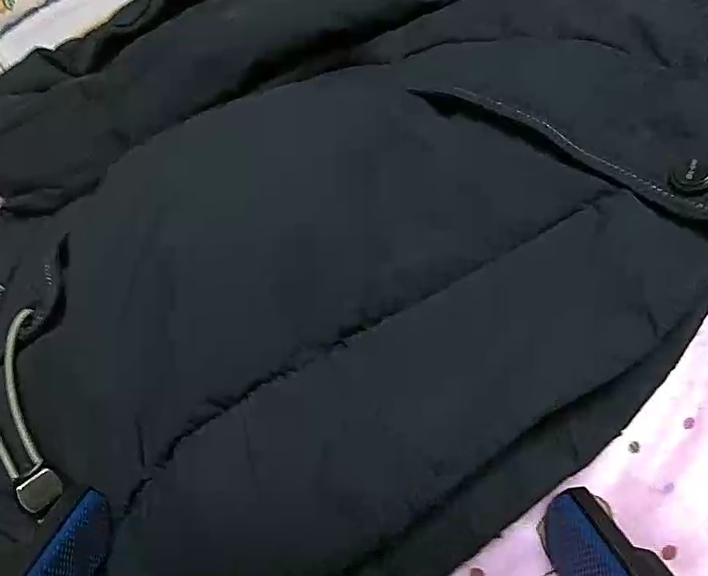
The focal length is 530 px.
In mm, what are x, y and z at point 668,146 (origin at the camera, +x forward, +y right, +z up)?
(138, 95, 45)

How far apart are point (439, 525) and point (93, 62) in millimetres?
484

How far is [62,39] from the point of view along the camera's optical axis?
2.898 feet

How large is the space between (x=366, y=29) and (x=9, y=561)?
0.367 metres

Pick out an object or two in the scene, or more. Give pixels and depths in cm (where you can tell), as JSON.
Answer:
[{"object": "dark navy puffer jacket", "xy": [337, 275]}, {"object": "toggle", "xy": [38, 489], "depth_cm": 9.7}]

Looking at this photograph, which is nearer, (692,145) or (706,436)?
(706,436)

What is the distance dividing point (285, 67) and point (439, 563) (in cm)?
31.6

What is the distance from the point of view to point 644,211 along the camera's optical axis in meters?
0.128

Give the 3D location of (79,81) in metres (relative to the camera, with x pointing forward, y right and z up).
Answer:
(0.363, -0.214, 0.169)

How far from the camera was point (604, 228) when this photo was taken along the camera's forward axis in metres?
0.125

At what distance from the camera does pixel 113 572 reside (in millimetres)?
86

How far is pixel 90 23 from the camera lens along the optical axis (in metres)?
0.900

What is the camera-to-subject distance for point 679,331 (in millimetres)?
110

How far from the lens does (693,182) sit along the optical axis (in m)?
0.126

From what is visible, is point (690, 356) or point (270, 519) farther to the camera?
point (690, 356)

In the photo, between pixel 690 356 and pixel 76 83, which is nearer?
pixel 690 356

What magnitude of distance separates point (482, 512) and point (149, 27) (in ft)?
1.534

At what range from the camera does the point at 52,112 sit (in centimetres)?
34.9
